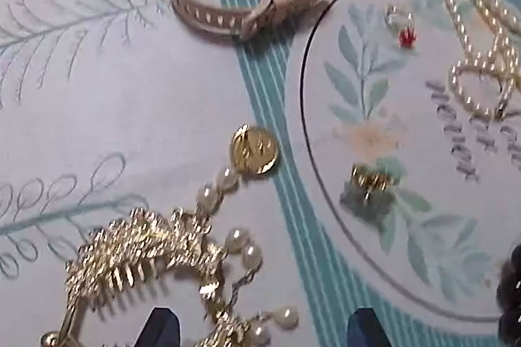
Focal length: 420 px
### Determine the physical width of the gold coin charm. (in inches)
Roughly 0.8 inches.

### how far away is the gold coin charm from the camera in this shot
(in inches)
Roughly 6.4 inches.

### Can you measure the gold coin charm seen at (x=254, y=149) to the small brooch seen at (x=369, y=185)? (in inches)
Roughly 1.8 inches.

